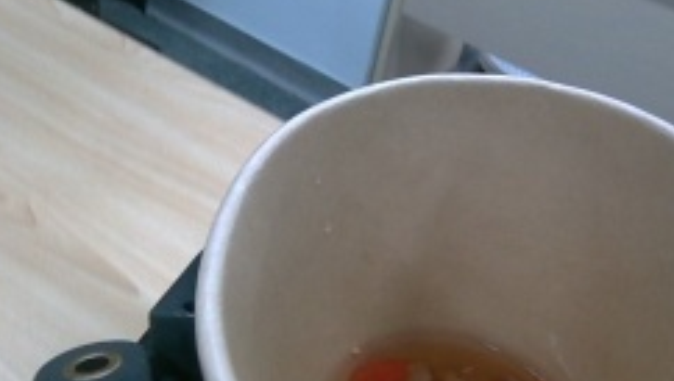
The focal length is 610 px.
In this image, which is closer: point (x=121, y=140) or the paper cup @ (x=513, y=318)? The nearer one is the paper cup @ (x=513, y=318).
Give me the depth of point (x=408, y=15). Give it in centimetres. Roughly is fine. About 151 centimetres.
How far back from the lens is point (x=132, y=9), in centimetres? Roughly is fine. It's 188 centimetres away.
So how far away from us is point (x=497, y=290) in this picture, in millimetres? Close to 122 millimetres.
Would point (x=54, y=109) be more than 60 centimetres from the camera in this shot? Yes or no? No.
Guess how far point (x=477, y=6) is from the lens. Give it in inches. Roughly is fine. 55 inches or so.
